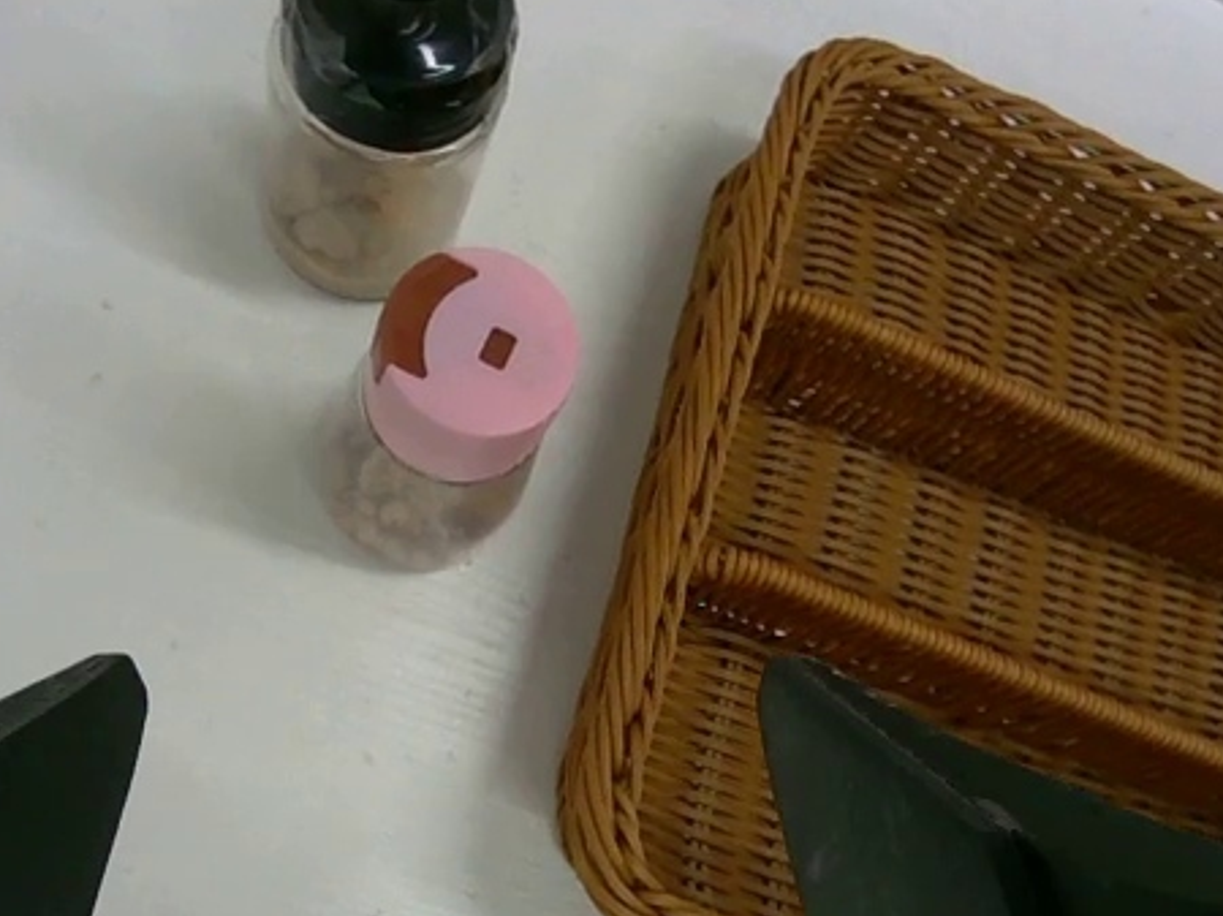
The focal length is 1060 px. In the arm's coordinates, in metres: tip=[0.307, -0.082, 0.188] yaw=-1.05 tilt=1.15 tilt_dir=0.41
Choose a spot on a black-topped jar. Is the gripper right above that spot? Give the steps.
Black-topped jar: pixel (395, 33)
Where the gripper would land: (325, 766)
Gap right in the picture ~ 0.000 m
Gap up in the picture ~ 0.158 m
Picture right, in the arm's axes = (cos(yaw), sin(yaw)) = (cos(-1.05), sin(-1.05)) = (0.498, -0.867)
Picture up, in the arm's axes = (-sin(yaw), cos(yaw)) = (0.867, 0.498)
Move = gap right * picture right + gap up * picture up = 0.000 * (0.498, -0.867) + 0.158 * (0.867, 0.498) = (0.137, 0.079) m
Goal = tip + move = (0.307, -0.082) + (0.137, 0.079) = (0.444, -0.003) m
Distance to move = sqrt(0.137**2 + 0.079**2) = 0.158 m
Lined up (within 0.02 m)? 0.158 >= 0.02, so no
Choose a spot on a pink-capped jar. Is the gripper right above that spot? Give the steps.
Pink-capped jar: pixel (460, 387)
Where the gripper would land: (325, 766)
Gap right in the picture ~ 0.017 m
Gap up in the picture ~ 0.076 m
Picture right, in the arm's axes = (cos(yaw), sin(yaw)) = (cos(-1.05), sin(-1.05)) = (0.498, -0.867)
Picture up, in the arm's axes = (-sin(yaw), cos(yaw)) = (0.867, 0.498)
Move = gap right * picture right + gap up * picture up = 0.017 * (0.498, -0.867) + 0.076 * (0.867, 0.498) = (0.074, 0.023) m
Goal = tip + move = (0.307, -0.082) + (0.074, 0.023) = (0.381, -0.059) m
Distance to move = sqrt(0.074**2 + 0.023**2) = 0.077 m
Lined up (within 0.02 m)? 0.077 >= 0.02, so no
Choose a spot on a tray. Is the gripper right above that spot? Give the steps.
Tray: pixel (1009, 441)
Where the gripper would land: (325, 766)
Gap right in the picture ~ 0.211 m
Gap up in the picture ~ 0.101 m
Picture right, in the arm's axes = (cos(yaw), sin(yaw)) = (cos(-1.05), sin(-1.05)) = (0.498, -0.867)
Picture up, in the arm's axes = (-sin(yaw), cos(yaw)) = (0.867, 0.498)
Move = gap right * picture right + gap up * picture up = 0.211 * (0.498, -0.867) + 0.101 * (0.867, 0.498) = (0.193, -0.133) m
Goal = tip + move = (0.307, -0.082) + (0.193, -0.133) = (0.500, -0.215) m
Distance to move = sqrt(0.193**2 + (-0.133)**2) = 0.234 m
Lined up (within 0.02 m)? 0.234 >= 0.02, so no
